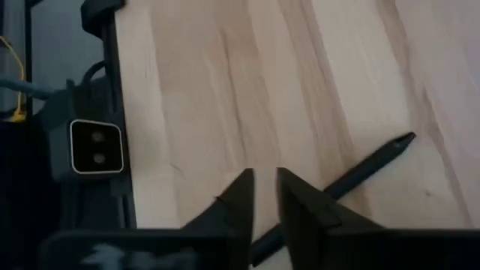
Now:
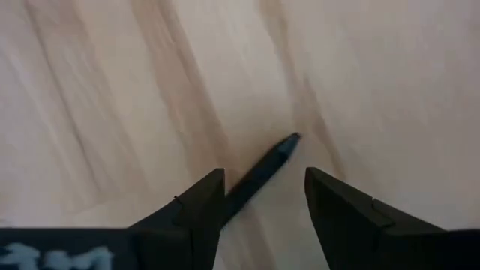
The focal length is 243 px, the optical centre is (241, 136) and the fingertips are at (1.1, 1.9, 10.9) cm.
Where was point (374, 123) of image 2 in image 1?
out of view
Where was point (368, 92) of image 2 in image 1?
out of view
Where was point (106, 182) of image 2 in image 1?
[252, 154]
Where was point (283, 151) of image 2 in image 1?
[397, 147]
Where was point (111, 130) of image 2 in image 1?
[262, 118]
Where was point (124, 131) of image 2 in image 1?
[272, 120]
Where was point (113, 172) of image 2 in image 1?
[259, 147]
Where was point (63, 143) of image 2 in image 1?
[227, 123]
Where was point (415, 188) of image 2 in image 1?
out of view
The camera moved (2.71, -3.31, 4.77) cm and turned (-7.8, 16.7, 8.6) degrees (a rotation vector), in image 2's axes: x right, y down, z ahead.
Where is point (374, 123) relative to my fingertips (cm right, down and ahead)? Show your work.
Match in image 1: out of view, so can't triangulate
Estimated depth: about 11.4 cm
Right of the camera = (x - centre x) * depth / focal length = (374 - 241) * 11.4 / 243 = 6.2 cm
Down from the camera = (y - centre y) * depth / focal length = (123 - 136) * 11.4 / 243 = -0.6 cm
From the fingertips = (right, down, depth) - fingertips = (6.2, -0.6, 11.4) - (1.1, 1.9, 10.9) = (5.1, -2.5, 0.5) cm
Between the fingers? no
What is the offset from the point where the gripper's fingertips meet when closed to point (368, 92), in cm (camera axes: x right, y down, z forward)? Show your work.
Match in image 1: out of view, so can't triangulate
Estimated depth: about 11.4 cm
Right of the camera = (x - centre x) * depth / focal length = (368 - 241) * 11.4 / 243 = 6.0 cm
Down from the camera = (y - centre y) * depth / focal length = (92 - 136) * 11.4 / 243 = -2.1 cm
From the fingertips = (right, down, depth) - fingertips = (6.0, -2.1, 11.4) - (1.1, 1.9, 10.9) = (4.9, -4.0, 0.5) cm
Between the fingers? no
